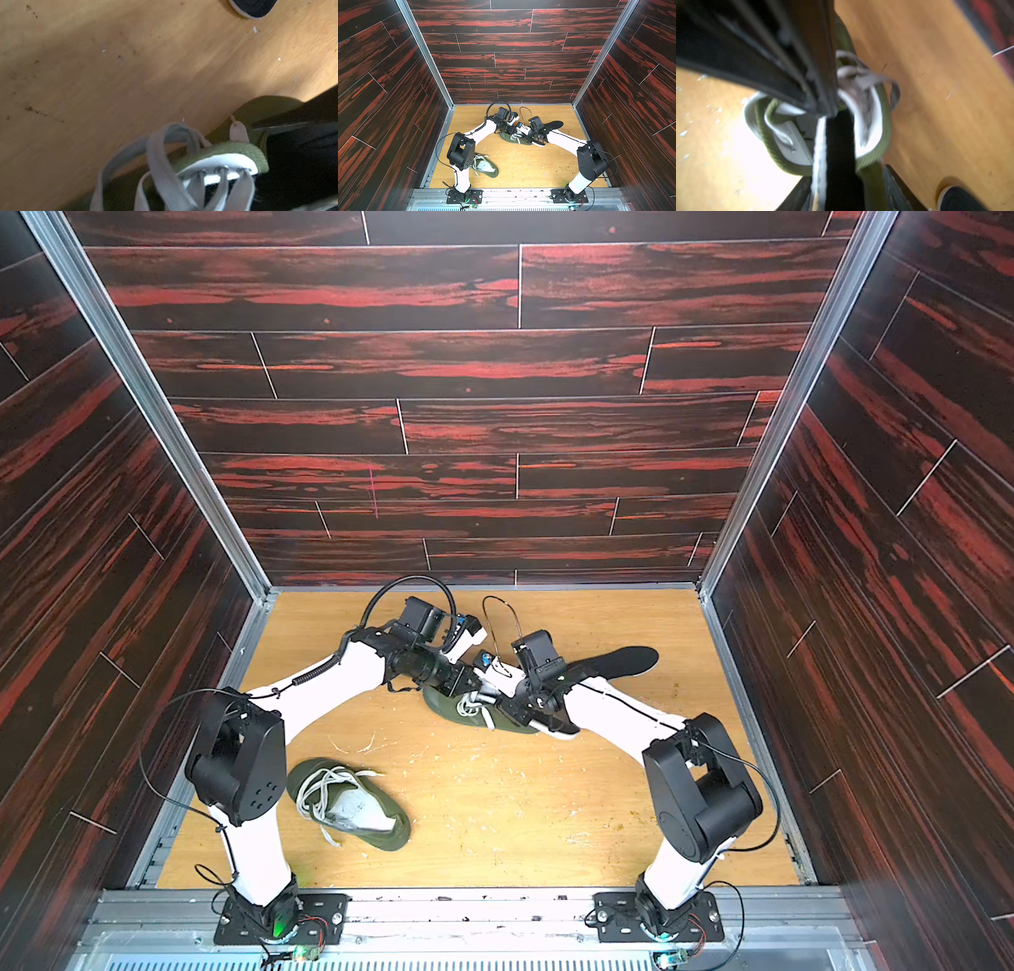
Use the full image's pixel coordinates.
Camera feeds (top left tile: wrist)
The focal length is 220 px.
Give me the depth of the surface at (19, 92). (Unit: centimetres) approx. 20.0 centimetres
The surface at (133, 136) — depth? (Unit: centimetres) approx. 20.6 centimetres
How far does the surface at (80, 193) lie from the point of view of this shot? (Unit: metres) approx. 0.191 metres
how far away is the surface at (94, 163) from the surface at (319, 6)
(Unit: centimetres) approx. 34.4 centimetres
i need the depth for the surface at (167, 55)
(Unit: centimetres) approx. 22.7 centimetres
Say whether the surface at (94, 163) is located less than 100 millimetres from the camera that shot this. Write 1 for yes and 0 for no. 0
